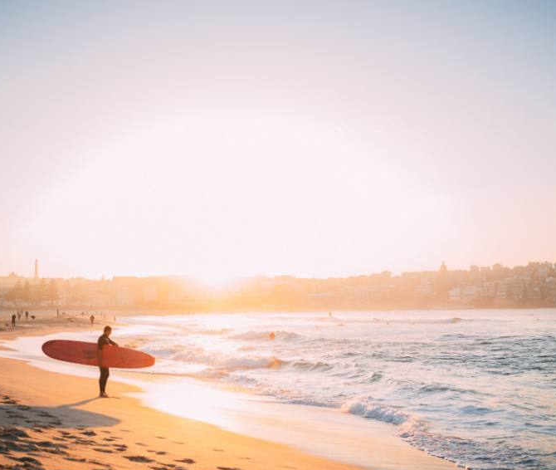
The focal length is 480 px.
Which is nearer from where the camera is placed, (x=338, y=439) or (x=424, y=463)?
(x=424, y=463)

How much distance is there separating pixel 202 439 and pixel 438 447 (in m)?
4.36

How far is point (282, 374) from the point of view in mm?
20372

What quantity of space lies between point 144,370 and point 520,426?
15288mm

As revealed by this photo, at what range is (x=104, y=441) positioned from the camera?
22.7ft

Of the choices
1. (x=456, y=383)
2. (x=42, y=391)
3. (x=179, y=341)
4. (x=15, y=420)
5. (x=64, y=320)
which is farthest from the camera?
(x=64, y=320)

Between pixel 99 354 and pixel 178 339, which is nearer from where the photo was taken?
pixel 99 354

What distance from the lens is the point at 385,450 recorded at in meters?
8.61

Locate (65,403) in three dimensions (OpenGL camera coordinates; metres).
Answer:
(-4.72, -3.75, -10.45)

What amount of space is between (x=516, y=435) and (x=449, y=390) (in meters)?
5.42

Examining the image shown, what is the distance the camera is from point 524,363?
21.9 meters

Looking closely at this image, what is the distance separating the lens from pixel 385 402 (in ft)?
43.5

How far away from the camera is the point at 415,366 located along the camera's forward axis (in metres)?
21.1

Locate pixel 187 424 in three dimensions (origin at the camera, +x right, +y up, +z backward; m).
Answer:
(-1.84, -3.89, -9.61)

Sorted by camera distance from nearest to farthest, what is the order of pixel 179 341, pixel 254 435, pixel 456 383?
1. pixel 254 435
2. pixel 456 383
3. pixel 179 341

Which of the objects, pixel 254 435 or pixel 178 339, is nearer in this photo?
pixel 254 435

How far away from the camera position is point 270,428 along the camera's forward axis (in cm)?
995

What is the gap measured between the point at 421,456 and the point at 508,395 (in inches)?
277

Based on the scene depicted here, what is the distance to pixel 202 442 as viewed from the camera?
309 inches

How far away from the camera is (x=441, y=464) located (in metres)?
7.79

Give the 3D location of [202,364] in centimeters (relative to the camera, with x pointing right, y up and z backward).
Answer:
(-398, -686, -2506)

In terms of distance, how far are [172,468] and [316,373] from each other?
15.2 metres

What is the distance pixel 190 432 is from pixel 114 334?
154 ft
